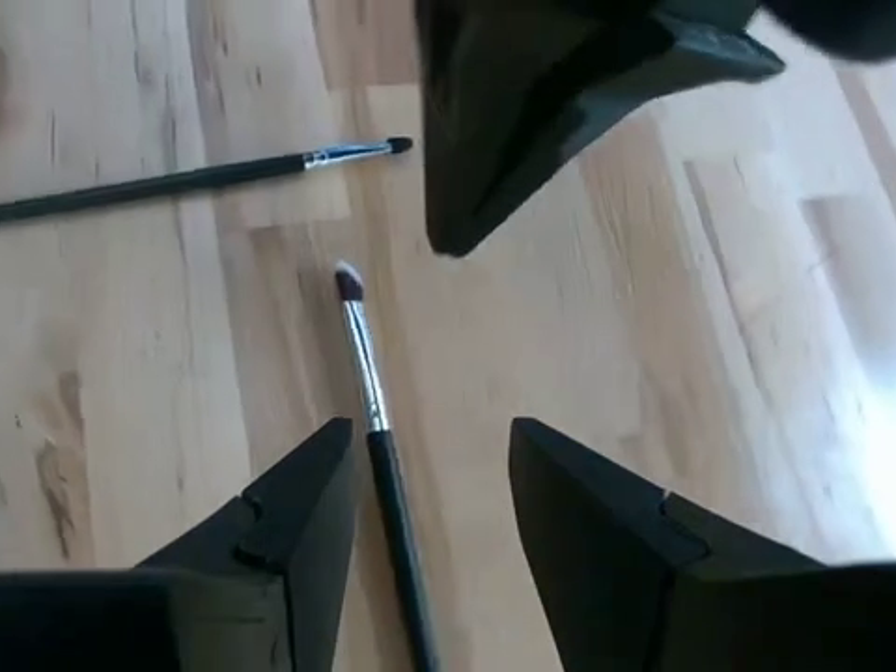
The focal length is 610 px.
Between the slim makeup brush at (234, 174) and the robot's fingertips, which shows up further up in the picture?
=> The slim makeup brush at (234, 174).
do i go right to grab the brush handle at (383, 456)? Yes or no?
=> No.
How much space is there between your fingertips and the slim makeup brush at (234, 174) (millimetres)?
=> 125 mm.
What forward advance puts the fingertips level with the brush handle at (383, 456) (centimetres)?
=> 5.9 cm.
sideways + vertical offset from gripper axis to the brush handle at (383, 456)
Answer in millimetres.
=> 11 mm to the left / 41 mm down.
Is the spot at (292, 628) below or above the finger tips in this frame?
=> Below.
